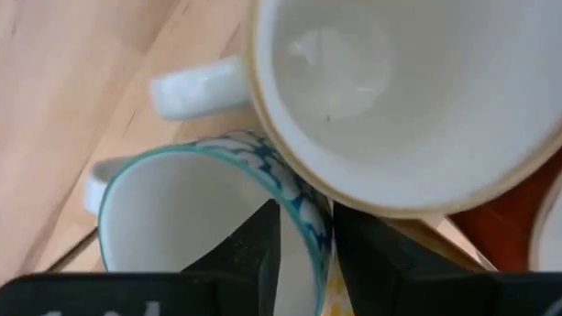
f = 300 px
Which is further into the scene, the spot at pixel (174,34) or the spot at pixel (217,110)? Answer: the spot at pixel (174,34)
please estimate depth for the spot at pixel (167,6)
(in meters) Answer: 0.225 m
please estimate depth for the spot at pixel (36,139)
(in meters) Answer: 0.249 m
The spot at pixel (49,19) is how far from the spot at pixel (102,48)? (in meters) Answer: 0.041 m
how far away is the spot at pixel (49,19) from the camera in this shot
(in meters) Answer: 0.224 m
From this vantage point, how far off is the spot at pixel (102,48)? (in meters) Answer: 0.231 m
